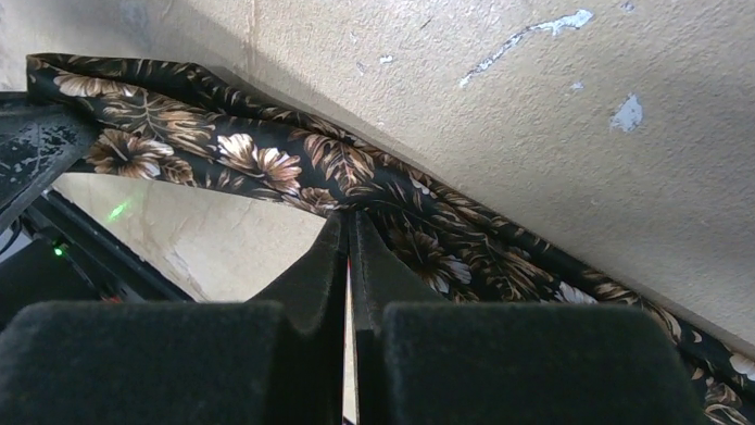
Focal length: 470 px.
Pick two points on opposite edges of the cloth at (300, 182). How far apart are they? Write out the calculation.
True size ≈ 19.0 cm
Edge pixels: (27, 74), (753, 361)
Size in pixels = √((753 - 27)² + (361 - 74)²) = 781 px
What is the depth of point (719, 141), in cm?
8.5
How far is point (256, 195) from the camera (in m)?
0.146
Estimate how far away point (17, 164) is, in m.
0.127
